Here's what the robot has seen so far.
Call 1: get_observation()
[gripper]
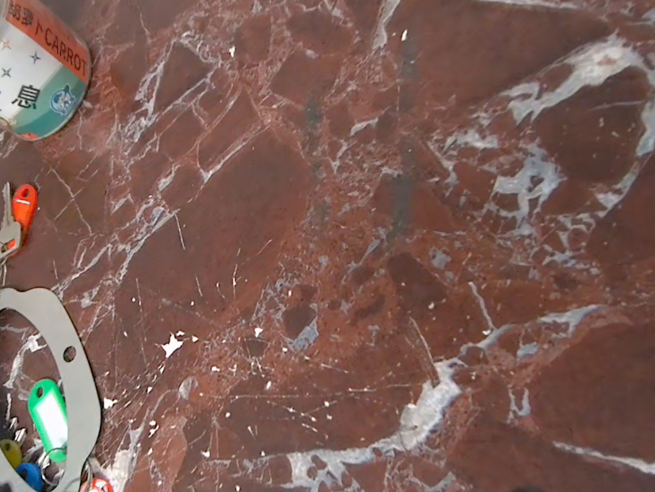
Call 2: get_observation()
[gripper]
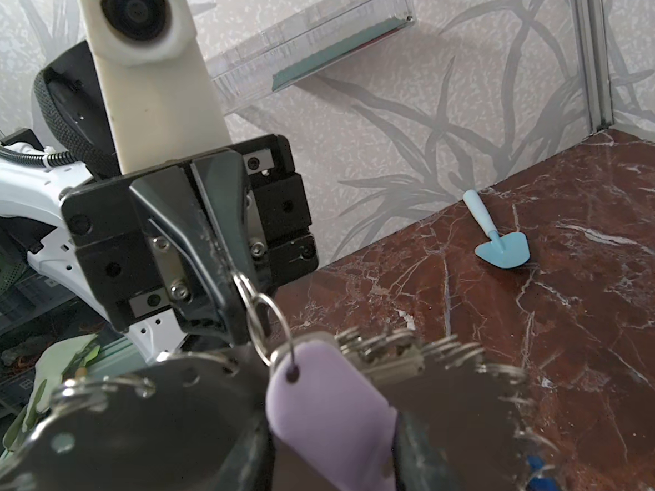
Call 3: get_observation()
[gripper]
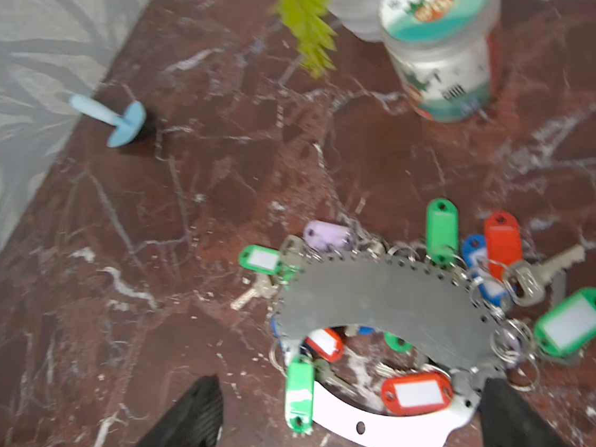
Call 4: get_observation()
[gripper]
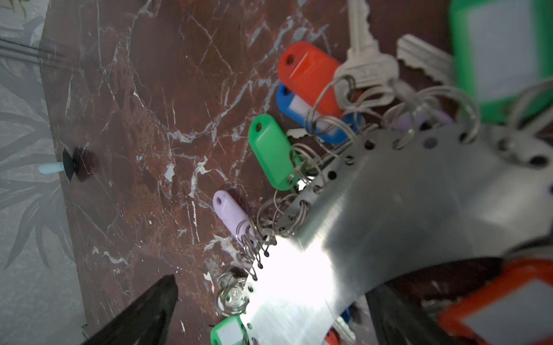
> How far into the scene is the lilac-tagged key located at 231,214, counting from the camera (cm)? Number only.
14.0
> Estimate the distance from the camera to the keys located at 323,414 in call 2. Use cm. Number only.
8.7
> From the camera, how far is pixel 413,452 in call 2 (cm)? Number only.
7.9
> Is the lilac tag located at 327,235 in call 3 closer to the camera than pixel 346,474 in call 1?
nope
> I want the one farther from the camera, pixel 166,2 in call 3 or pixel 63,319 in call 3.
pixel 166,2 in call 3
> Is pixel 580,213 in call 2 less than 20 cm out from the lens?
nope
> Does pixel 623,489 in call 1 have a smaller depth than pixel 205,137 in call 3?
yep
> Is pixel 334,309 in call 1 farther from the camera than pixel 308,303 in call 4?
yep
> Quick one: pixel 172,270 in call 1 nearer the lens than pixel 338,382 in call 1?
nope
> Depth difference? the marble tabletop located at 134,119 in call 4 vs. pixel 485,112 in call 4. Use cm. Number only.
15.8
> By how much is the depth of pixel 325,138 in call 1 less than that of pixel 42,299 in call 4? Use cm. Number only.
24.8
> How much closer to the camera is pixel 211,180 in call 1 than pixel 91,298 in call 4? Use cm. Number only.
17.5
